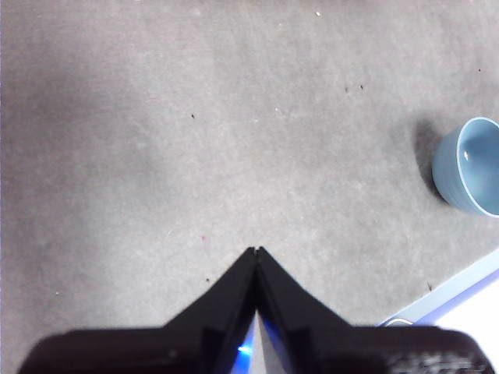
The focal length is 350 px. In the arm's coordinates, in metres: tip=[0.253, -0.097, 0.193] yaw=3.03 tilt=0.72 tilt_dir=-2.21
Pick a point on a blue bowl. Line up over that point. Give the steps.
Blue bowl: pixel (456, 179)
Spot straight below the gripper: (164, 275)
Error right in the image ≈ 0.304 m
Error up in the image ≈ 0.101 m
Image right, in the arm's axes = (cos(yaw), sin(yaw)) = (cos(3.03), sin(3.03)) = (-0.994, 0.111)
Image up, in the arm's axes = (-sin(yaw), cos(yaw)) = (-0.111, -0.994)
Move = error right × image right + error up × image up = 0.304 × (-0.994, 0.111) + 0.101 × (-0.111, -0.994) = (-0.313, -0.067) m
New position = tip + move = (0.253, -0.097) + (-0.313, -0.067) = (-0.060, -0.164) m
Length of the move = √((-0.313)² + (-0.067)²) = 0.320 m
Lined up to begin with (within 0.02 m)? 0.320 ≥ 0.02, so no
